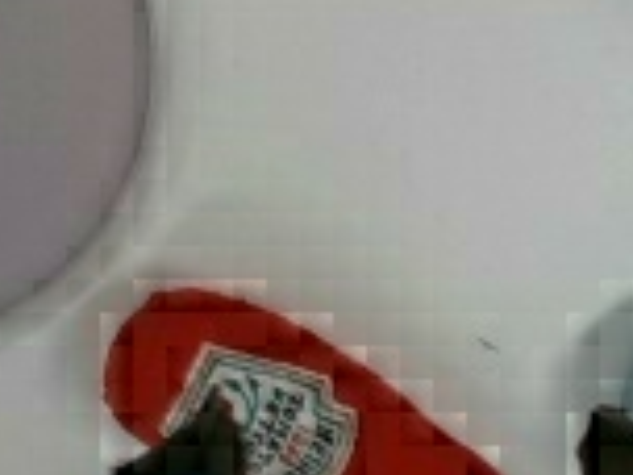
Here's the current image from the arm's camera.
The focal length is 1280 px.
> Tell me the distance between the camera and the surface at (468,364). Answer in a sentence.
I'd estimate 0.583 m.
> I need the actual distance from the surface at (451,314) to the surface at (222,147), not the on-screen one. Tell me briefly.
0.126 m or so.
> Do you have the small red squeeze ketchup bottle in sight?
Yep.
